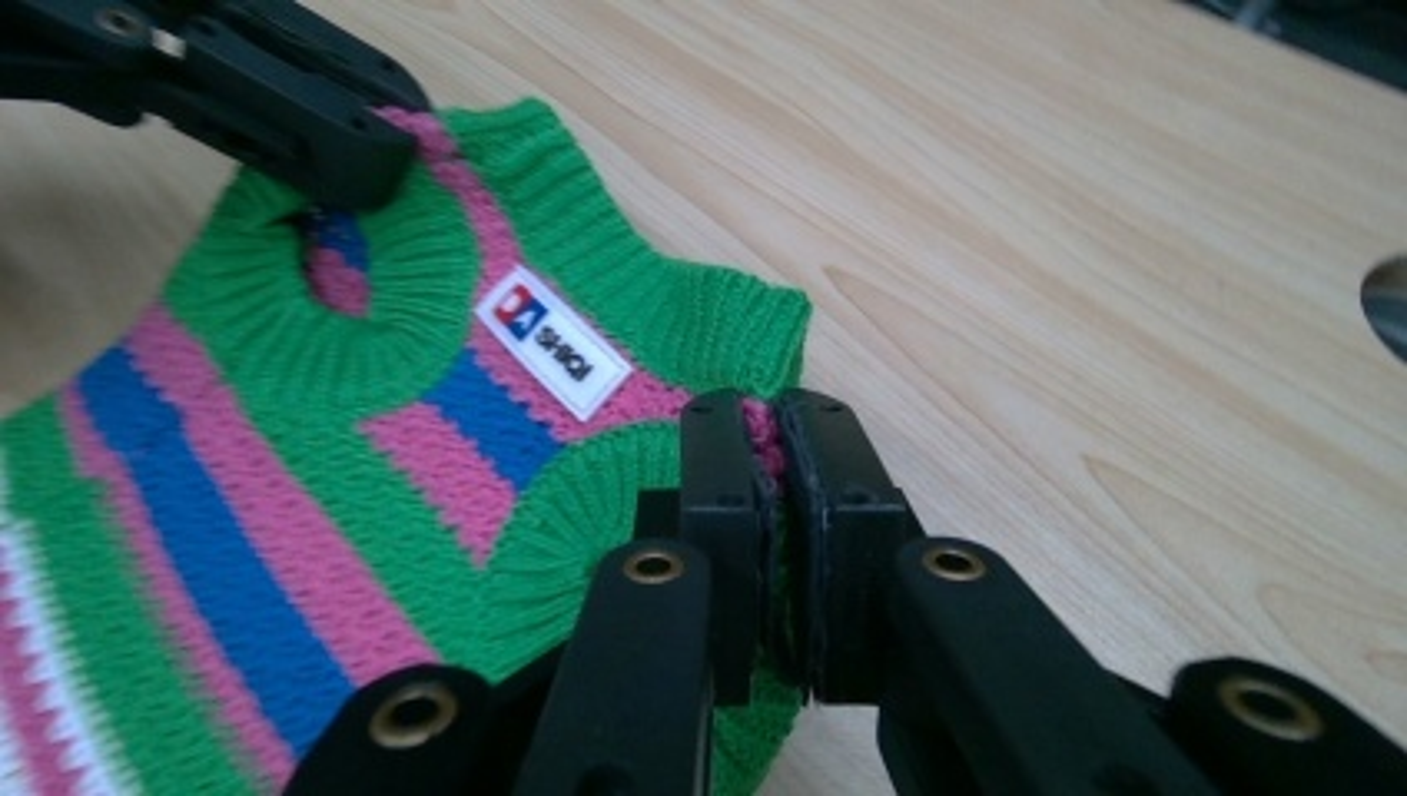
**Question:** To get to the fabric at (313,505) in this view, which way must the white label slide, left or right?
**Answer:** left

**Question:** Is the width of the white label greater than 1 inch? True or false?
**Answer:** false

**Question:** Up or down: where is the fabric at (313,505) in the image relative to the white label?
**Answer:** down

